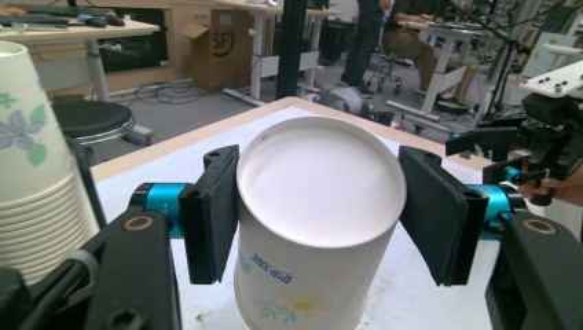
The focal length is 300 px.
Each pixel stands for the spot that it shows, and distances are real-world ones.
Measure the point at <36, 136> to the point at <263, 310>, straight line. about 17.1 cm
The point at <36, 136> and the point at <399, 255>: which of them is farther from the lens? the point at <399, 255>
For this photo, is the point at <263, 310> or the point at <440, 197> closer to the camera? the point at <440, 197>
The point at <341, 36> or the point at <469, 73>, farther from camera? the point at <341, 36>
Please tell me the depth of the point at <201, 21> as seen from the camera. about 270.0 cm
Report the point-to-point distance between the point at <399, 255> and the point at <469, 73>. about 302.5 cm
